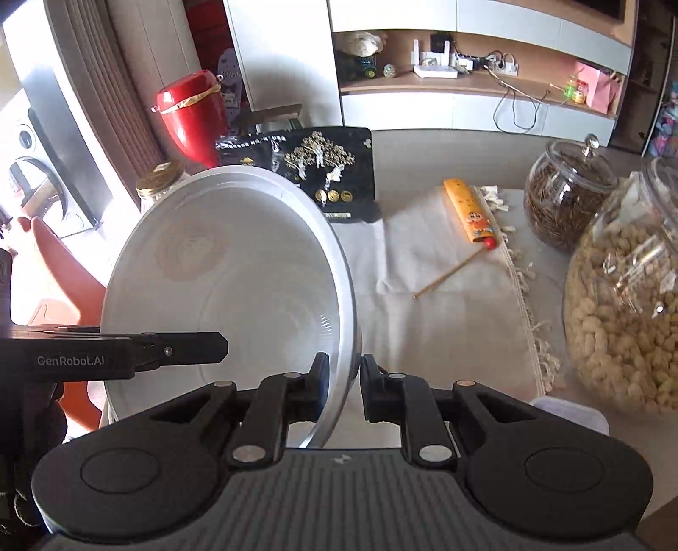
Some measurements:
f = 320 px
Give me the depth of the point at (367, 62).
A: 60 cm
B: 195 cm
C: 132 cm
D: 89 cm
C
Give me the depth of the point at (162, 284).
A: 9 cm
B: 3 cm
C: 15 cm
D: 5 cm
C
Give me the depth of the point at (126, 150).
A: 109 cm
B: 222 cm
A
